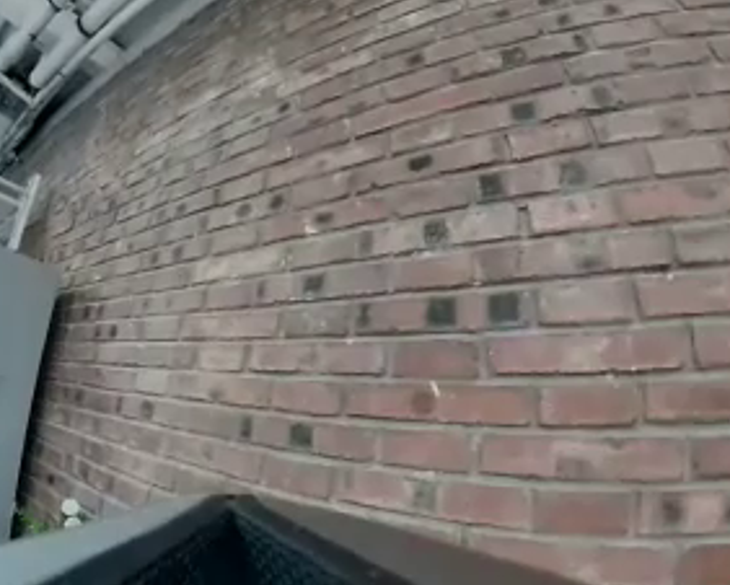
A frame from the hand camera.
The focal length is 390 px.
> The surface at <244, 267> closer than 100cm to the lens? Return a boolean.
true
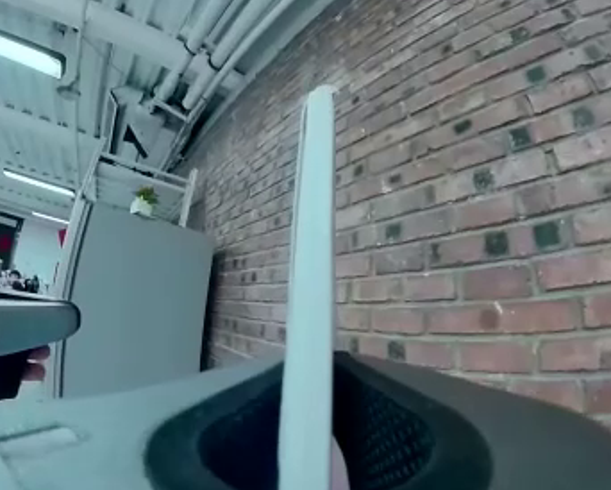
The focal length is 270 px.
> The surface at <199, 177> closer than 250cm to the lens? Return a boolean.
true
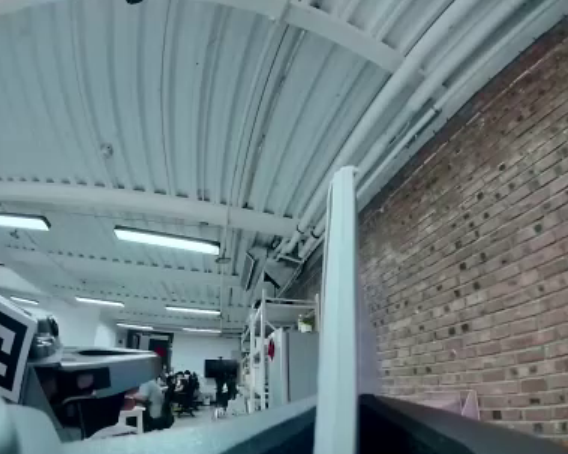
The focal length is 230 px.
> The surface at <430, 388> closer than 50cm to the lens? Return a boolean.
false
